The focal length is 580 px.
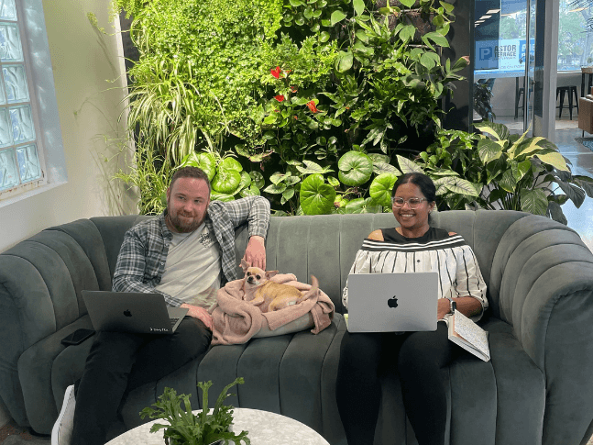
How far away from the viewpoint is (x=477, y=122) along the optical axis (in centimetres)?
403

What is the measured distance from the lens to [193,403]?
7.27 ft

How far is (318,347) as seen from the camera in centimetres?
227

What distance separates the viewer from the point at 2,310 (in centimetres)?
238

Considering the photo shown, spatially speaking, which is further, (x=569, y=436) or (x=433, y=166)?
(x=433, y=166)

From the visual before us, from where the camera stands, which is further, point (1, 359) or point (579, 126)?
point (579, 126)

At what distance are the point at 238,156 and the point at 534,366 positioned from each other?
101 inches

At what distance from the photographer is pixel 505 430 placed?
6.60 ft

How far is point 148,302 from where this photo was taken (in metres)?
2.08

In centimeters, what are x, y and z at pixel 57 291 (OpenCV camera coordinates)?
(-107, 31, 256)

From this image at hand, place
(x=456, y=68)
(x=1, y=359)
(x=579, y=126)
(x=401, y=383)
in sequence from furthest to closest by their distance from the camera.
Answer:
(x=579, y=126), (x=456, y=68), (x=1, y=359), (x=401, y=383)

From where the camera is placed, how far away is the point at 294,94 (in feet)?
12.4

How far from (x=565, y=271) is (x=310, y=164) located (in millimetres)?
1934

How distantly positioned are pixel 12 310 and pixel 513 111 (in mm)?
4567

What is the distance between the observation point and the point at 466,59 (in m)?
3.67

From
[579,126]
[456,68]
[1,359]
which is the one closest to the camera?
[1,359]

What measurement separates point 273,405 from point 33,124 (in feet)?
6.82

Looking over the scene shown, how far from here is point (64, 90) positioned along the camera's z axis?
128 inches

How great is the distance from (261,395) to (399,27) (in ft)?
8.17

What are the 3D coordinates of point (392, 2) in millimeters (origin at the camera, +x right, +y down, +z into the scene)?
(633, -1448, 3795)

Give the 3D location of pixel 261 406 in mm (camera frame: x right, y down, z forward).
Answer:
(-132, 696, 2184)

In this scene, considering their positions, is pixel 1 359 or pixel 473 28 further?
pixel 473 28

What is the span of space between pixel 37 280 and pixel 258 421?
1336 millimetres
